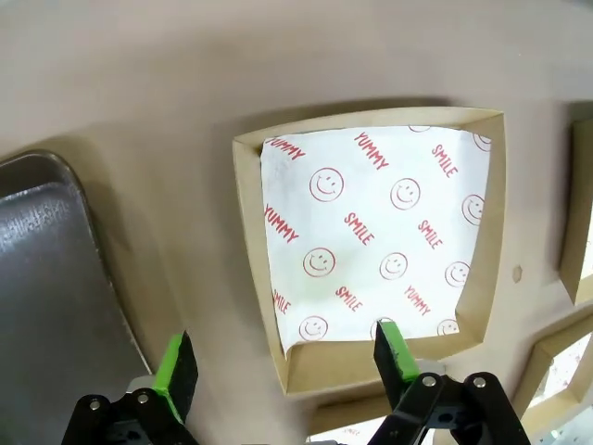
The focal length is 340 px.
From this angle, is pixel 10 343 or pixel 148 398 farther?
pixel 10 343

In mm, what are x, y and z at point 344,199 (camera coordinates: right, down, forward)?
(29, -16, 179)

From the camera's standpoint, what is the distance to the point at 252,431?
23.7 centimetres

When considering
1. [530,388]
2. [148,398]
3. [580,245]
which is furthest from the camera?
[530,388]

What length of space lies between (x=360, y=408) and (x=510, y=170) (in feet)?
0.651

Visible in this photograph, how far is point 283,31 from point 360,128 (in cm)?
6.3

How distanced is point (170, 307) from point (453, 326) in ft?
0.618

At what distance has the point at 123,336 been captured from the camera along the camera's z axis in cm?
18.9

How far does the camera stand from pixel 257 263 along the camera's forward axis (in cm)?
16.9

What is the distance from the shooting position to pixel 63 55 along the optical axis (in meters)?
0.135

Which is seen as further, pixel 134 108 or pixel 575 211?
pixel 575 211

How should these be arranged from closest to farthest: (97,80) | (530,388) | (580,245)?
(97,80), (580,245), (530,388)

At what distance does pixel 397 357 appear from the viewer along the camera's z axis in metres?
0.114

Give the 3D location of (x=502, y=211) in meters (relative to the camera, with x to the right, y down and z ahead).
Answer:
(0.117, -0.010, 0.160)

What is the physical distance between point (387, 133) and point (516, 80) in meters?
0.102

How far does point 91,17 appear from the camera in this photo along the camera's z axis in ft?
0.428

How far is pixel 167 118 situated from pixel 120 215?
2.33 inches

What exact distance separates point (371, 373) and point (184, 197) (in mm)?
149

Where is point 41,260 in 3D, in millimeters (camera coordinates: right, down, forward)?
(-154, 19, 168)

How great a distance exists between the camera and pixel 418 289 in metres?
0.204

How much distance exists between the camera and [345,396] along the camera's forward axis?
0.232 m

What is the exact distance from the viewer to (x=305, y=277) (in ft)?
0.633

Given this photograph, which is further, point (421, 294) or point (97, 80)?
point (421, 294)
